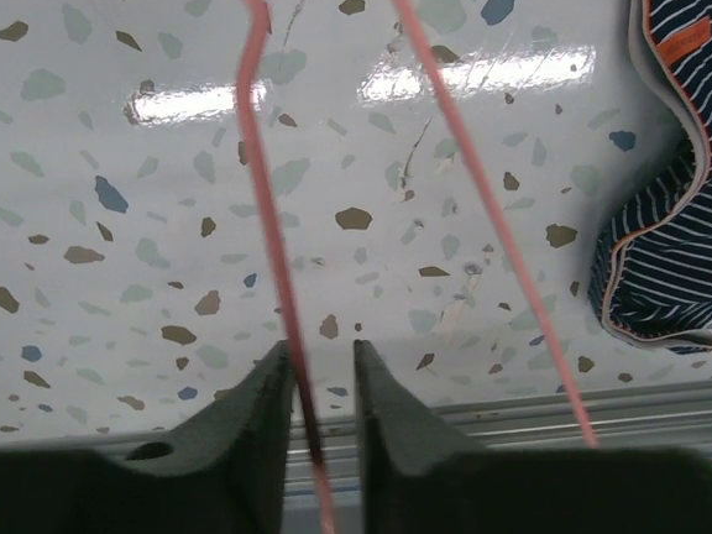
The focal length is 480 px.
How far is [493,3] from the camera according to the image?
0.195 m

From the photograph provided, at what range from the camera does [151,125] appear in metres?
0.218

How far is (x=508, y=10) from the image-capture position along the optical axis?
0.197m

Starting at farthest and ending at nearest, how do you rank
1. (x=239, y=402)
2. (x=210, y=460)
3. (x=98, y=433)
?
(x=98, y=433) → (x=239, y=402) → (x=210, y=460)

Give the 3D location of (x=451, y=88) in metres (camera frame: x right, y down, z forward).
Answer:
(0.043, -0.080, 0.215)

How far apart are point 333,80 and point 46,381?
0.275 m

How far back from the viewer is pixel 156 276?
27.0cm

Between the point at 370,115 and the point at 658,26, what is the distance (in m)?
0.122

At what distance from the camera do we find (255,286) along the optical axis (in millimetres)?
278

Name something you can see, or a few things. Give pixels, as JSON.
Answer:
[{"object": "hanger", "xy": [273, 249]}]

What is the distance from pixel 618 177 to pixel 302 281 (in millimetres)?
178

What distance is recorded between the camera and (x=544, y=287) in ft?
0.955

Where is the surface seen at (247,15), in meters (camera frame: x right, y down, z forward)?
(-0.044, -0.102, 0.193)

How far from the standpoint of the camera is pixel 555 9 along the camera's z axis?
198 mm

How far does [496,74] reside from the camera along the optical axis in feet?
0.698

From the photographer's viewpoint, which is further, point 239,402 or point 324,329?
point 324,329

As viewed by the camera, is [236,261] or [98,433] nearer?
[236,261]

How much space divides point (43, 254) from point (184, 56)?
0.139 metres
